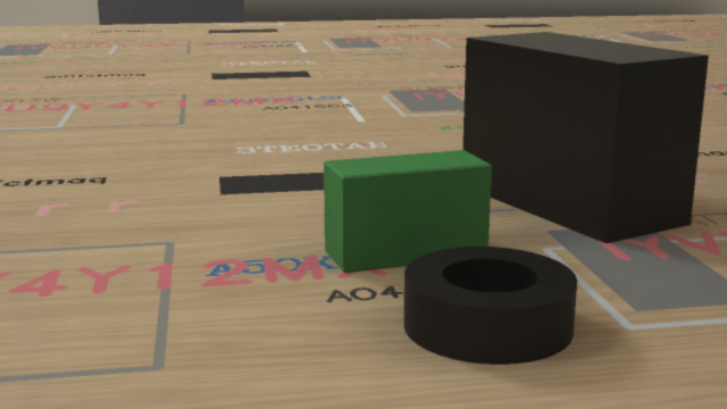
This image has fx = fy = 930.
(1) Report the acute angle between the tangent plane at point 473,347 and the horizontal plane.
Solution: Approximately 90 degrees.
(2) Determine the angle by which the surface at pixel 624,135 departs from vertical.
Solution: Approximately 0 degrees.
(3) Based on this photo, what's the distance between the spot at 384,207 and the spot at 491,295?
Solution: Approximately 8.1 cm.
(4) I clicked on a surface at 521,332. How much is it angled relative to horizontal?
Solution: Approximately 90 degrees.
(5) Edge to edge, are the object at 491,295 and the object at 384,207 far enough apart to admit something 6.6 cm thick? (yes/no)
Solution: No.
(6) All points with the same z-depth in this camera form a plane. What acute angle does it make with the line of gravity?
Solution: Approximately 17 degrees.
